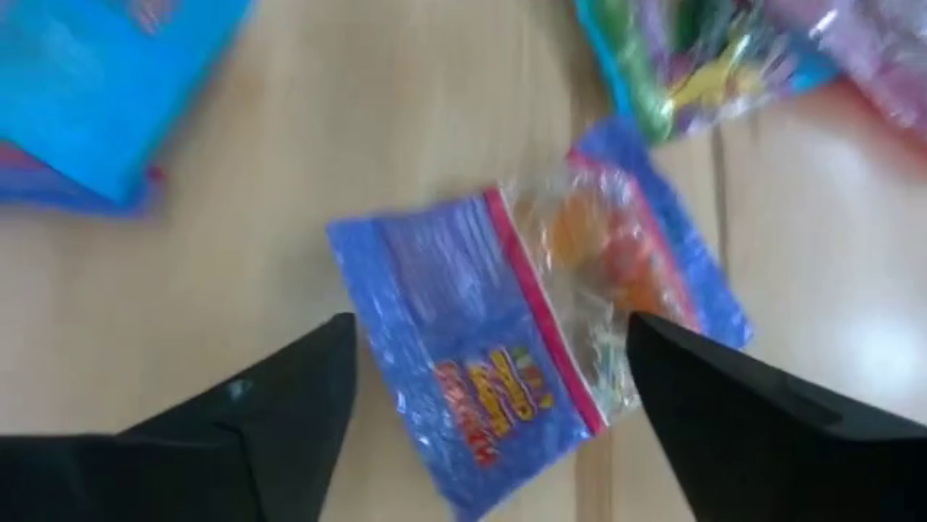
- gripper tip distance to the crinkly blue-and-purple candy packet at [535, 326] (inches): 0.5
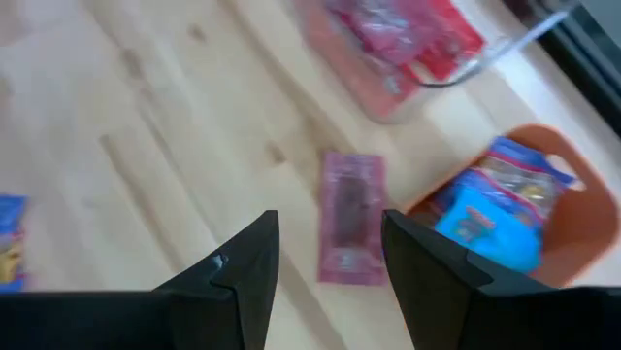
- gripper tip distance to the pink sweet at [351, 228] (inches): 6.5
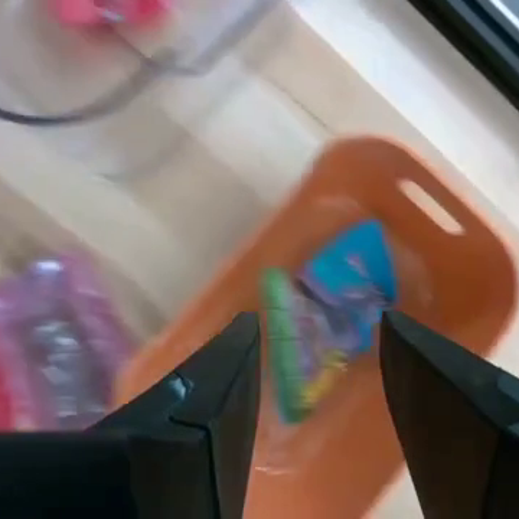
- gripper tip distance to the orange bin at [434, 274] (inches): 5.4
